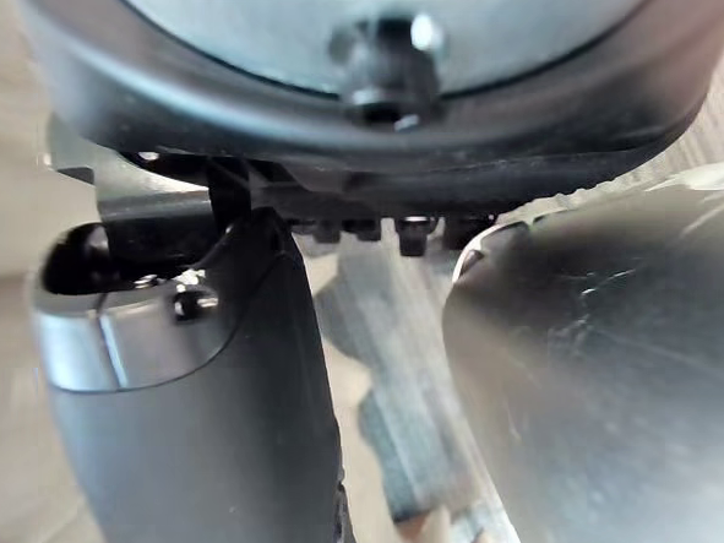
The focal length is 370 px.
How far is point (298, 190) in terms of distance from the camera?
74 mm

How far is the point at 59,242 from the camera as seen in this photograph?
0.058 m

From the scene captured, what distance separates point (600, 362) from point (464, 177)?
8.2 centimetres

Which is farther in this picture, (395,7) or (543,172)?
(543,172)

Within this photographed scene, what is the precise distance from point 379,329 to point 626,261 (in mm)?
592

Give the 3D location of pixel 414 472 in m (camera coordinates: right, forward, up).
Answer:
(0.095, 0.668, -0.365)

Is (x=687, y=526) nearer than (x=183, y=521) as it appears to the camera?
No

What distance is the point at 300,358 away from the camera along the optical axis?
0.203 feet

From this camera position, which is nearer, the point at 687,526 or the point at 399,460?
the point at 687,526

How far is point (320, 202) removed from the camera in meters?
0.082

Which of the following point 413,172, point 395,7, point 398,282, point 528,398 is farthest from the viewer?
point 398,282

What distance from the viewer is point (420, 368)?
665 millimetres

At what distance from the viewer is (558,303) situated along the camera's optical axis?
0.098m

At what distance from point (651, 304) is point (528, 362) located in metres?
0.031

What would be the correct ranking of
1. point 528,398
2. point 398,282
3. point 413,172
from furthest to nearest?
point 398,282 → point 528,398 → point 413,172

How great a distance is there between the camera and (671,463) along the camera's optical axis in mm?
87

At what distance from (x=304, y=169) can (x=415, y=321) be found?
0.612 metres

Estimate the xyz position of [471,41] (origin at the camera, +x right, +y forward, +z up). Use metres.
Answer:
(0.013, 0.046, 0.028)

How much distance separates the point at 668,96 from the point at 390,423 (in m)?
0.686

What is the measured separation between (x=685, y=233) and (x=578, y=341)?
1.25 inches

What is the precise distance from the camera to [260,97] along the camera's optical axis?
0.048 meters

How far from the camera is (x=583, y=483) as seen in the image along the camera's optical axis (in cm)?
10.6

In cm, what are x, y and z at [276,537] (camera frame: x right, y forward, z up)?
(-1.5, 6.2, -4.5)
